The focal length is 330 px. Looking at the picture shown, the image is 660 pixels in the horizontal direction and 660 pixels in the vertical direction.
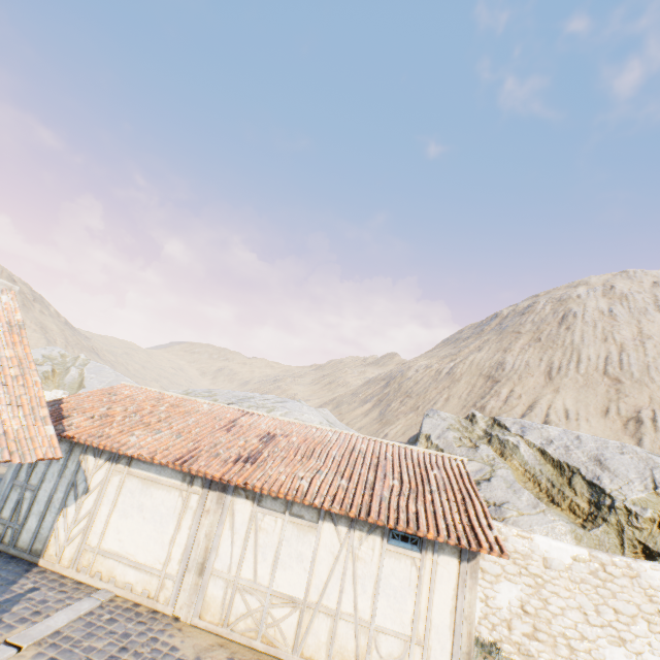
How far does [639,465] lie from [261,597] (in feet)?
48.4

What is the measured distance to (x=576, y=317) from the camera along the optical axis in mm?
53625

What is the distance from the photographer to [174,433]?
28.8 feet

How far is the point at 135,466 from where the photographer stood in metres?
8.32

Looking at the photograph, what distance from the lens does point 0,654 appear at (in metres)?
5.25

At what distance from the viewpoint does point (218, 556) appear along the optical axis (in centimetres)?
738

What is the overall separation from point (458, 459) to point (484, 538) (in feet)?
12.5

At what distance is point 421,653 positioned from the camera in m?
6.34

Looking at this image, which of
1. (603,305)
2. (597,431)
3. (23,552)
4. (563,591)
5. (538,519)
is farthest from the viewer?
(603,305)

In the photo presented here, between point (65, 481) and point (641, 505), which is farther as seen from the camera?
point (641, 505)

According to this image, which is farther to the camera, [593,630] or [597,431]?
[597,431]

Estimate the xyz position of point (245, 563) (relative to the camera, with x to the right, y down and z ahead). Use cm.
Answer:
(-185, 513, 725)

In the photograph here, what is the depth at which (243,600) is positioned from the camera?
702 centimetres

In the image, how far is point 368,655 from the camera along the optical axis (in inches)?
253

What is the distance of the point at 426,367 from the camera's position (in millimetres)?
62125

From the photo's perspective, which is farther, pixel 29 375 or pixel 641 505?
pixel 641 505

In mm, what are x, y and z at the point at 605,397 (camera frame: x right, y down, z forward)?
(30094, 7369, 36000)

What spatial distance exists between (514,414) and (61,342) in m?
92.6

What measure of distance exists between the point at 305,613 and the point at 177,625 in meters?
2.71

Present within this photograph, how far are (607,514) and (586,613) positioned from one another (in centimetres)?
403

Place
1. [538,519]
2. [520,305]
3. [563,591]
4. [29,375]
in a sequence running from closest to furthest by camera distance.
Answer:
[29,375], [563,591], [538,519], [520,305]

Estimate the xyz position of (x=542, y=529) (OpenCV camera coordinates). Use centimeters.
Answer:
(683, 640, 1058)

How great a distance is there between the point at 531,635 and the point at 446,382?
4532 centimetres
